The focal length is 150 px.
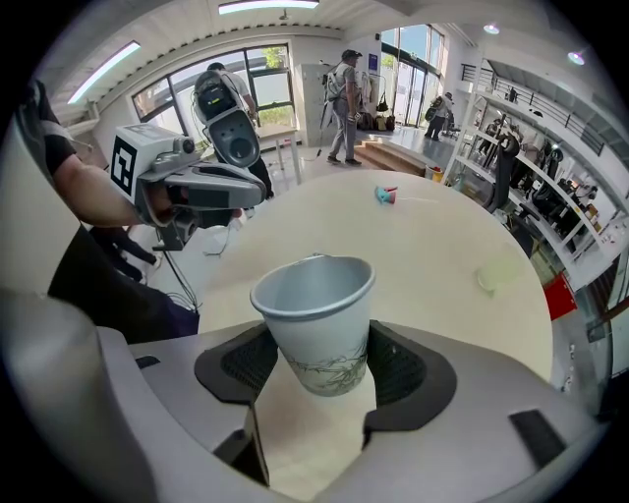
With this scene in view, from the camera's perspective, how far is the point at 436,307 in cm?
22.9

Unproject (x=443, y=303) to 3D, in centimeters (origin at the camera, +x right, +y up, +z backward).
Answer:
(23.7, -10.1, -23.2)

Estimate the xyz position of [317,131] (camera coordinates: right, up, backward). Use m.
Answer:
(-0.083, 2.765, -2.880)

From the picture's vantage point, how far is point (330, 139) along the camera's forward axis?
122.19 inches

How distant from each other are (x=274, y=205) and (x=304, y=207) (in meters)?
0.095

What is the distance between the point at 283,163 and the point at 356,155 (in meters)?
1.456

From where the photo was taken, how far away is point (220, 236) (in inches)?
63.92

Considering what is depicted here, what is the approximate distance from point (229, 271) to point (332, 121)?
3.990 metres

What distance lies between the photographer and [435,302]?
236 mm

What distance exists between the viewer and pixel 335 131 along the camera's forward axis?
2.994 m

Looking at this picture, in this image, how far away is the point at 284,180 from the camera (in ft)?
7.385

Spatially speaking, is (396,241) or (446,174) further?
(446,174)

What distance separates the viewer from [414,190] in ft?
1.535

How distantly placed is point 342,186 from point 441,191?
0.407 m

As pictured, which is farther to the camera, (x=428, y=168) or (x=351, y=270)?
(x=428, y=168)

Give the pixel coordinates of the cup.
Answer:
(315, 315)

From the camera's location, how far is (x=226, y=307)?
246 millimetres
